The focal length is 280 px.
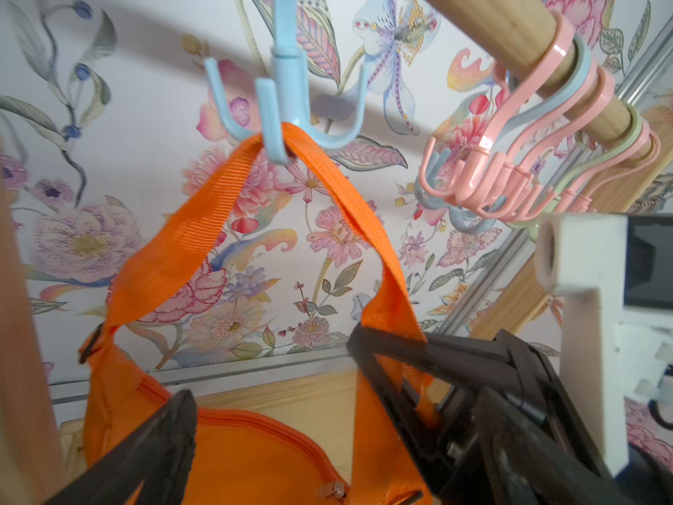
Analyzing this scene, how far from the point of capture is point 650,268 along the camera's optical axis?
93mm

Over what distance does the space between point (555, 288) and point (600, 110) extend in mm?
157

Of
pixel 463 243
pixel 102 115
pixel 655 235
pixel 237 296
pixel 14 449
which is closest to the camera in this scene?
pixel 655 235

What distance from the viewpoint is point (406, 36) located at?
1.166 feet

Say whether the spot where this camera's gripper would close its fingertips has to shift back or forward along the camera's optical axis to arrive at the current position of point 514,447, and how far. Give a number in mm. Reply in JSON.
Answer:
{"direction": "back", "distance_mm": 20}

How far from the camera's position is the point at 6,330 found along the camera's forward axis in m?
0.135

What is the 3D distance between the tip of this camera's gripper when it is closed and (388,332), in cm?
6.1

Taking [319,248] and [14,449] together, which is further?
[319,248]

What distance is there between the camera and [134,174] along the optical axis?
0.322 m

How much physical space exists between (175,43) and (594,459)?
394 mm

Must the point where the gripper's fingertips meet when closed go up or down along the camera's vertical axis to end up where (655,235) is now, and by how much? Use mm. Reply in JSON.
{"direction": "up", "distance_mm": 54}

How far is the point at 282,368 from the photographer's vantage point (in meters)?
0.579

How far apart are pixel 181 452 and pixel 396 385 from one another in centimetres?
10.4

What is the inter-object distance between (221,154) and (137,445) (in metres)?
0.330

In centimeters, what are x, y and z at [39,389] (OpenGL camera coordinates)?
(-18.4, -7.9, -17.7)

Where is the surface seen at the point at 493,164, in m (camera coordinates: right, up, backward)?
(0.097, 0.051, -0.174)

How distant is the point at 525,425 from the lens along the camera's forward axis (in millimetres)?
76

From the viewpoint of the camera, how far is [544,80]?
0.153 meters

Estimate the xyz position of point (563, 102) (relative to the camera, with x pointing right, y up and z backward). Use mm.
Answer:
(142, 88, -175)

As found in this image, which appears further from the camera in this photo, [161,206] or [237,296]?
[237,296]

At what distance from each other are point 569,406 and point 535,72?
15.5 centimetres

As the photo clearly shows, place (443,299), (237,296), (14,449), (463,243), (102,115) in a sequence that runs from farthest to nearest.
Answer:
1. (443,299)
2. (463,243)
3. (237,296)
4. (102,115)
5. (14,449)

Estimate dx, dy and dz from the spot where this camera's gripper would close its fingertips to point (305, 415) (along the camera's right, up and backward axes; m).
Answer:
(-0.056, -0.225, -0.416)

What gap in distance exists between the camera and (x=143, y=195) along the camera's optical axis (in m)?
0.338

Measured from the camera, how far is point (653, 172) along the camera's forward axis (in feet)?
0.991

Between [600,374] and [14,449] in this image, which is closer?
[600,374]

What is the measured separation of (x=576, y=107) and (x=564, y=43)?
0.207ft
